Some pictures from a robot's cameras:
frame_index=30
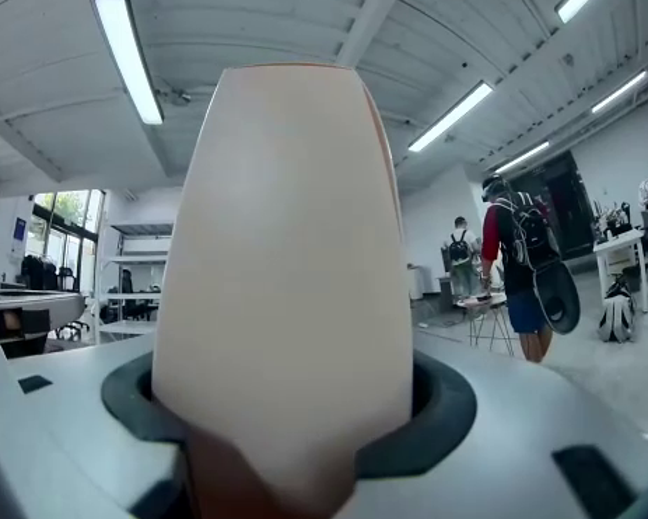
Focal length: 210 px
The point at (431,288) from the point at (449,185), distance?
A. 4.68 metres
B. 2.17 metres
B
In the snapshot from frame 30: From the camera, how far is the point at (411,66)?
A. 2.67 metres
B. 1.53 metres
B
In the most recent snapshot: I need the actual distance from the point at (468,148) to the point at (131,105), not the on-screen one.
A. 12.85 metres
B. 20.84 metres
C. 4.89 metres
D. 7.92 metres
C
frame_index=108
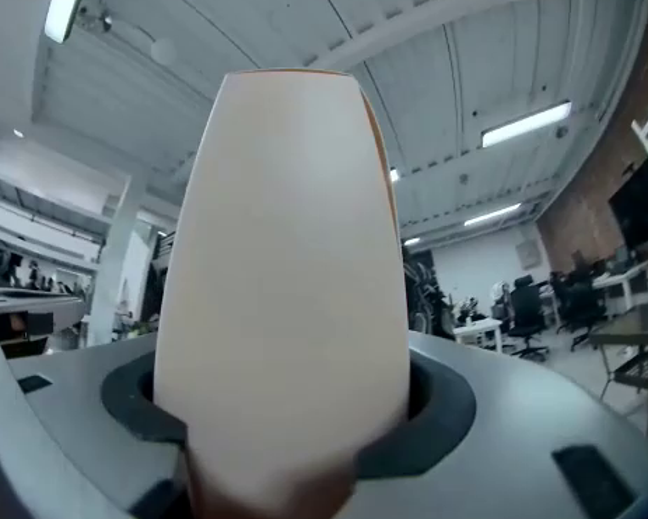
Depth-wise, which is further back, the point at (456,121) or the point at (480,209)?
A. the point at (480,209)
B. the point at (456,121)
A
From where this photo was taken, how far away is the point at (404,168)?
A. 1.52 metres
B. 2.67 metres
B
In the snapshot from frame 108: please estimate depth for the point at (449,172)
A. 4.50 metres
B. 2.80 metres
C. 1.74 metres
B
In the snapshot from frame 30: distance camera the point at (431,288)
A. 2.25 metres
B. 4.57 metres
B
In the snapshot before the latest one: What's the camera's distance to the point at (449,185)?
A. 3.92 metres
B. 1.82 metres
A
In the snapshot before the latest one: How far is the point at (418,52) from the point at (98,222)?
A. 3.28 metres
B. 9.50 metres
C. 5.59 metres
B
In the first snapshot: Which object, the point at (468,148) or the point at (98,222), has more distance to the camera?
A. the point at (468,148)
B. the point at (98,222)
B
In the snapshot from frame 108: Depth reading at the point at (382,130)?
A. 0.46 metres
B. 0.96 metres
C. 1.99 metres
C
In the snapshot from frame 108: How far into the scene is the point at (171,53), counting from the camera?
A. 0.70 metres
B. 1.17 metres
A
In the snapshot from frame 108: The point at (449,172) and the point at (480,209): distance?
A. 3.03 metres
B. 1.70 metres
B
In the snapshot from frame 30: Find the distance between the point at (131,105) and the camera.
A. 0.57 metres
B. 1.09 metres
B
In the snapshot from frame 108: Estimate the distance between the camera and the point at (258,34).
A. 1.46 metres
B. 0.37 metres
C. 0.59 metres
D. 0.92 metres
D
